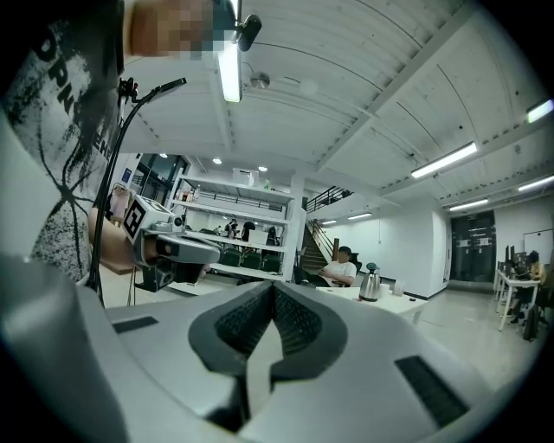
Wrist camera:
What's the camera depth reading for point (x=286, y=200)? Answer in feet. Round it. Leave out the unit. 8
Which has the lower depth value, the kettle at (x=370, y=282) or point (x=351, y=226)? kettle at (x=370, y=282)
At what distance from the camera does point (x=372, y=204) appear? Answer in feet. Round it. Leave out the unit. 14
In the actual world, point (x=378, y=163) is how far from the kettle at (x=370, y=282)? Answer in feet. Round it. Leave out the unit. 8
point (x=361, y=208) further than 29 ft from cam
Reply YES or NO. NO
